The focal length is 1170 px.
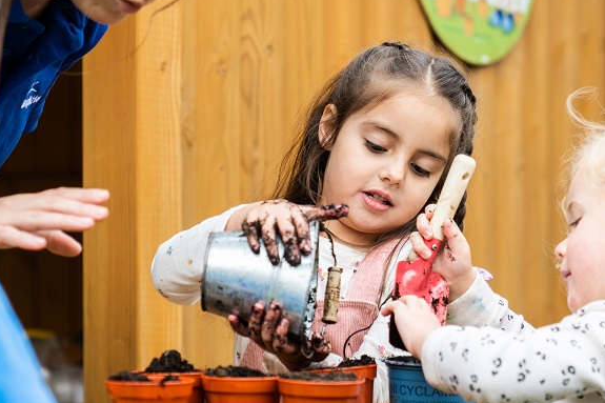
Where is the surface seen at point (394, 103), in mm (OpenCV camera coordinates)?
(157, -168, 2010)

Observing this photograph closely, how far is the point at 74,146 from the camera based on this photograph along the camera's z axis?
4.51m

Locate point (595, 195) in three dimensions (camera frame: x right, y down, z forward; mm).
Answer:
(408, -9, 1626)

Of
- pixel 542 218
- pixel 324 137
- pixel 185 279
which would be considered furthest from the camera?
pixel 542 218

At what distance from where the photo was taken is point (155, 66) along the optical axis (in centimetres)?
244

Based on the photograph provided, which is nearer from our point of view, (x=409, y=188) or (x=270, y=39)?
(x=409, y=188)

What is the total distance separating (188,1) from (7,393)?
1752 mm

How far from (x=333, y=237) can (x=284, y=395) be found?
0.78m

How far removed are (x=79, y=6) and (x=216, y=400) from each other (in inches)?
22.1

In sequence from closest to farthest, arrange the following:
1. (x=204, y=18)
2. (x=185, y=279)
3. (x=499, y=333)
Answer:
1. (x=499, y=333)
2. (x=185, y=279)
3. (x=204, y=18)

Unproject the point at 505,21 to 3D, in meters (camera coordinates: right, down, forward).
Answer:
(0.66, -0.58, 3.81)

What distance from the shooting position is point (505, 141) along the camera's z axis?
3.92 m

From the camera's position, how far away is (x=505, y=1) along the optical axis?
3813 mm

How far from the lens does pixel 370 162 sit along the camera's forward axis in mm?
1980

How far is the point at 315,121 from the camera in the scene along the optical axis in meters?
2.20

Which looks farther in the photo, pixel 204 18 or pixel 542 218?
pixel 542 218

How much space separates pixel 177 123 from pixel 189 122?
77mm

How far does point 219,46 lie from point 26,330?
6.29ft

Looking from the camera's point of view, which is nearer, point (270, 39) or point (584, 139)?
point (584, 139)

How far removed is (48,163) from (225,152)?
2.04 metres

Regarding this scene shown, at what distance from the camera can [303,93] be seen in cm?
293

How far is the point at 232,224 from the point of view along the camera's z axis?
172 cm

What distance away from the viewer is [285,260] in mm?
1458
